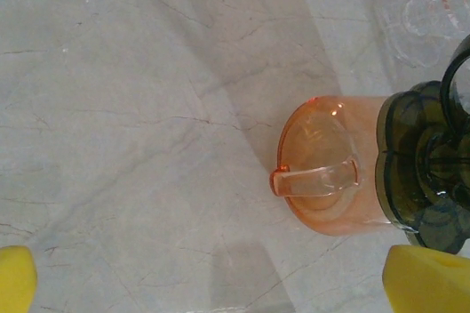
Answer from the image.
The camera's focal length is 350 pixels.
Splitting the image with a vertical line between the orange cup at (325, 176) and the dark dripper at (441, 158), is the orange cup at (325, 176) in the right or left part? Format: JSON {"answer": "left"}
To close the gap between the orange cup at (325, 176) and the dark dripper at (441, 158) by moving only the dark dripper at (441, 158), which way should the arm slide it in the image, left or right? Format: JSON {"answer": "left"}
